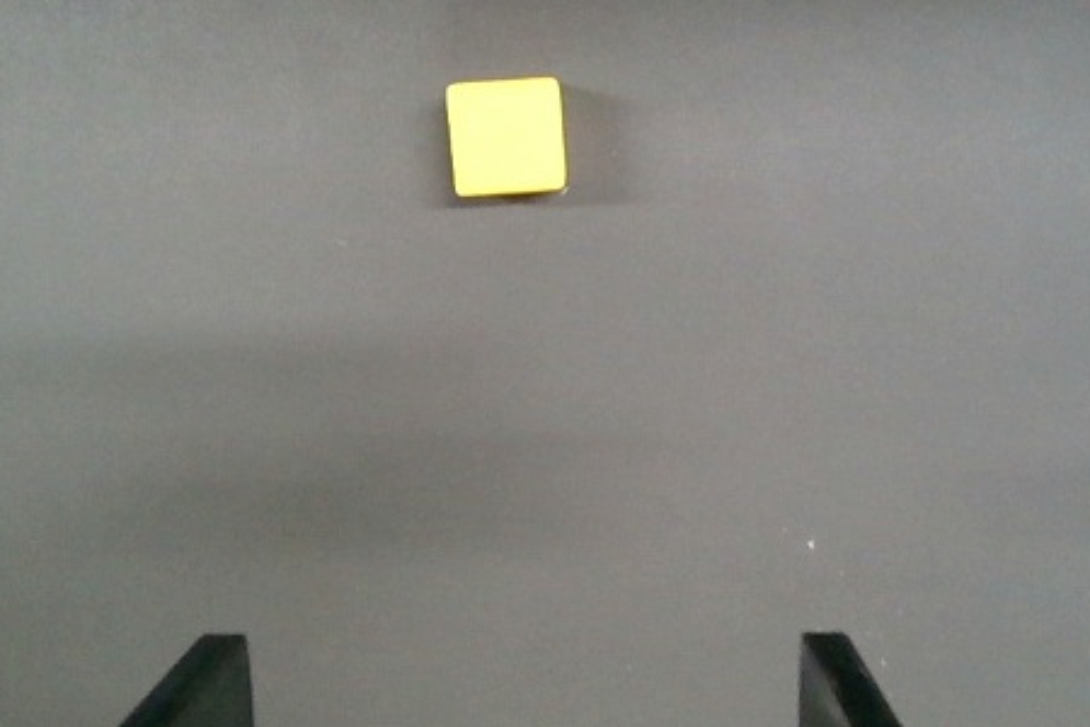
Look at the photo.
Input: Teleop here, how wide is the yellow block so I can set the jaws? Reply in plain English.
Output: Looks like 2.0 inches.
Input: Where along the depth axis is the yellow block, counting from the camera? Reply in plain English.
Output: Its depth is about 16.4 inches.
